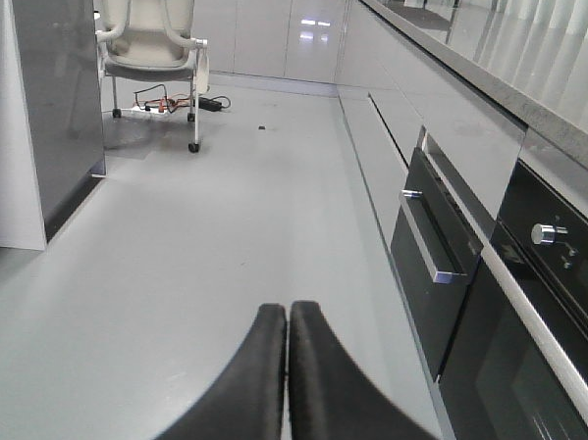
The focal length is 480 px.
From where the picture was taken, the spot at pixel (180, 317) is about fifty-seven inches away.
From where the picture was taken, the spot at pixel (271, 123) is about one hundred twenty-three inches away.
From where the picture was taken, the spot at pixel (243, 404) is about three inches away.
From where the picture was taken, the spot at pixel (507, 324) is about thirty-four inches away.
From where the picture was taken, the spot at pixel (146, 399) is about forty-seven inches away.
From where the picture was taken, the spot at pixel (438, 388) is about forty-seven inches away.
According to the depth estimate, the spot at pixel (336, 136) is one hundred twenty inches from the camera.
